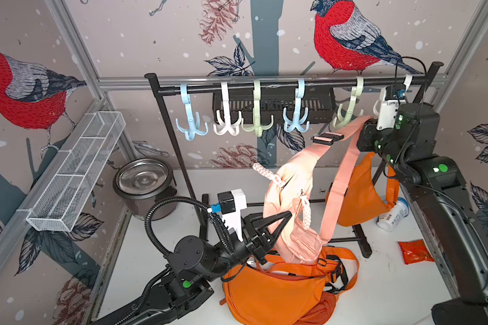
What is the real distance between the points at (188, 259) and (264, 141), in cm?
81.2
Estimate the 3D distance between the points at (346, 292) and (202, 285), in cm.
54.3
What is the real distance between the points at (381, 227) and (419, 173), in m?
0.60
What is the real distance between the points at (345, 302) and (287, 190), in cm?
54.2
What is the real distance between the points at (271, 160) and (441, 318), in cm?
88.7
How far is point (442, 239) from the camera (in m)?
0.47
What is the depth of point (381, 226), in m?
1.02
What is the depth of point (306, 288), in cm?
81.3
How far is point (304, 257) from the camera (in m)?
0.60
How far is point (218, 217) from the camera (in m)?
0.50
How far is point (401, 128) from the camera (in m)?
0.50
